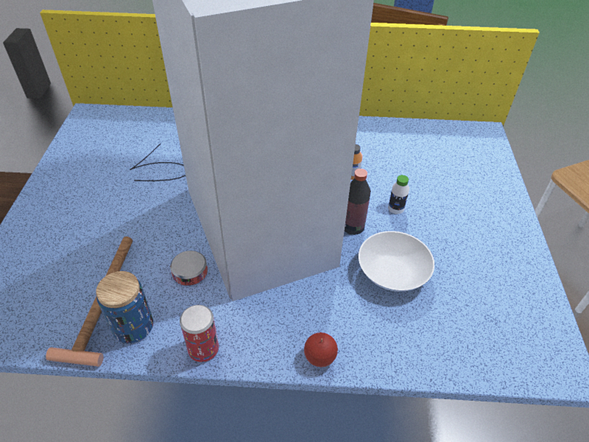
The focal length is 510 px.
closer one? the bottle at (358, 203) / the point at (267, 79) The point at (267, 79)
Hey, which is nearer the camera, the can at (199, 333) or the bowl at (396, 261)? The can
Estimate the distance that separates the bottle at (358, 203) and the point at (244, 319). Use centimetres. 38.5 cm
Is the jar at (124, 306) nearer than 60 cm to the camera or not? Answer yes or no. No
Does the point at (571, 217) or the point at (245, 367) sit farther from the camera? The point at (571, 217)
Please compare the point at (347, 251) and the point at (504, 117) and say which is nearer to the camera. The point at (347, 251)
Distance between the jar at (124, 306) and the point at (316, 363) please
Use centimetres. 39.7 cm
